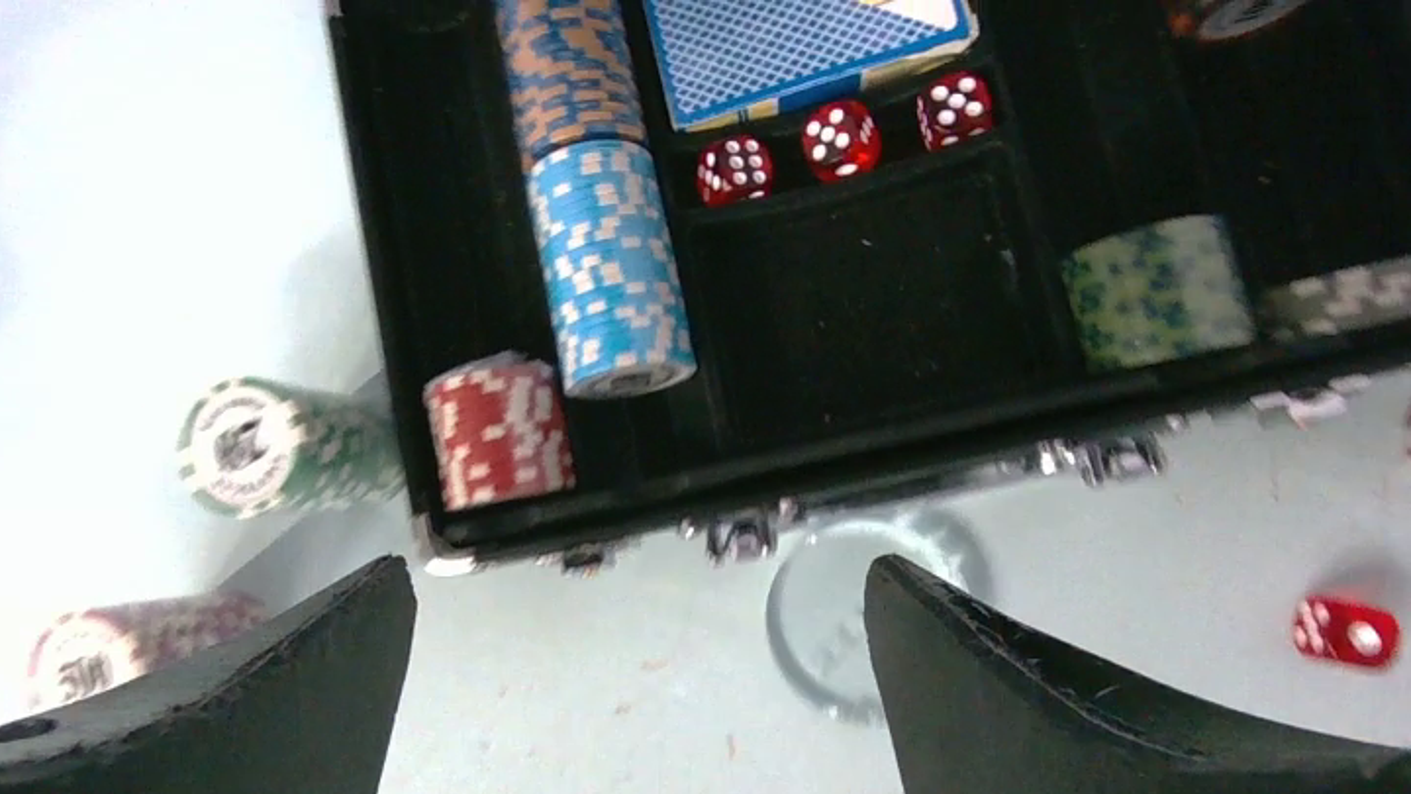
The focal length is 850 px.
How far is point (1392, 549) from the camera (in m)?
0.242
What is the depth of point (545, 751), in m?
0.287
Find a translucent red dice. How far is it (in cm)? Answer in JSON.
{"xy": [841, 132], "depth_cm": 24.7}
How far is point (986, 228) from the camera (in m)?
0.255
